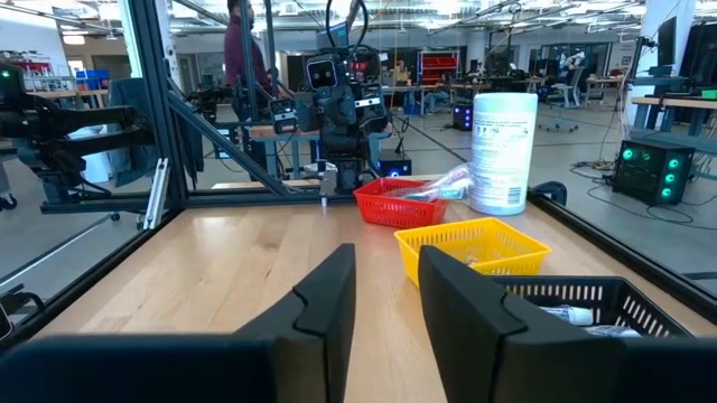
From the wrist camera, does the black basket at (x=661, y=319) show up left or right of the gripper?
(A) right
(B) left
(A) right
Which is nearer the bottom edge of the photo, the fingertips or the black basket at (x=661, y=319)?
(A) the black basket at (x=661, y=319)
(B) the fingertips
(A) the black basket at (x=661, y=319)
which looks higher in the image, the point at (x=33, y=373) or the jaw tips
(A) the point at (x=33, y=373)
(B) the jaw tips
(B) the jaw tips
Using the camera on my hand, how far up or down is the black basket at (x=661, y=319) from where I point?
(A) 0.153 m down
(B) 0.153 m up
(A) 0.153 m down
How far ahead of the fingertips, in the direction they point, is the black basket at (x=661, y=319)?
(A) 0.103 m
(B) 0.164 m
(B) 0.164 m
